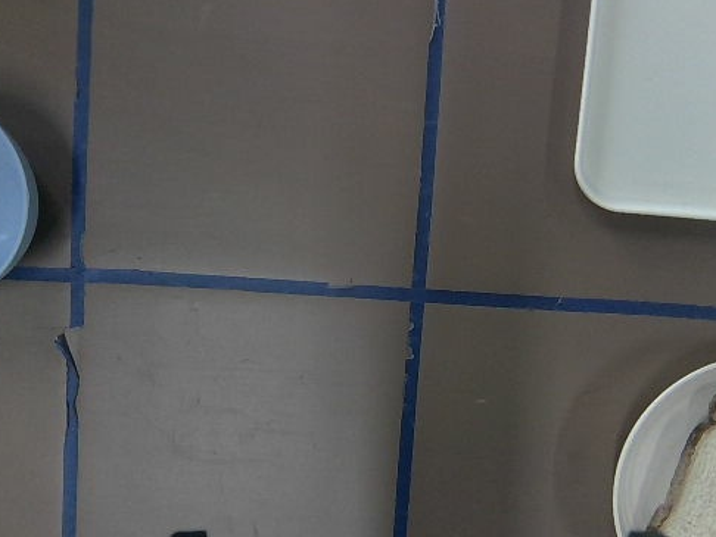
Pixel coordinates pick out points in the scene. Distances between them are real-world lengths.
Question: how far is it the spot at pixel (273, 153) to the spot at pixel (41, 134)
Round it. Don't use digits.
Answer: sixteen centimetres

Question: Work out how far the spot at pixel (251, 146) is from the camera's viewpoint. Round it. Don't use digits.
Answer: forty-eight centimetres

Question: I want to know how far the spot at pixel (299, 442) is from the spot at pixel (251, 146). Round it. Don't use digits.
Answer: twenty-one centimetres

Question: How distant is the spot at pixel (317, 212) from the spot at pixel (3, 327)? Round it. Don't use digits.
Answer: twenty-four centimetres

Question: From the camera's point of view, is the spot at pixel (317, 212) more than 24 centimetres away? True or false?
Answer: true

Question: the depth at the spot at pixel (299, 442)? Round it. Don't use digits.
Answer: forty-nine centimetres

